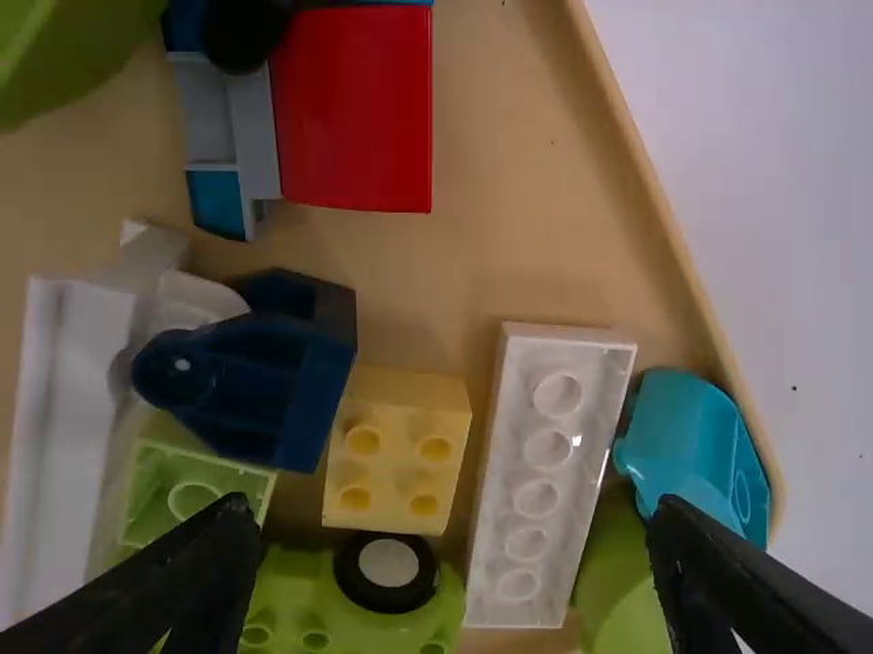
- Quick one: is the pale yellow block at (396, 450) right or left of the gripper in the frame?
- left
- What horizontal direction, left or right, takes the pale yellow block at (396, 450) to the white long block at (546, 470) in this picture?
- right
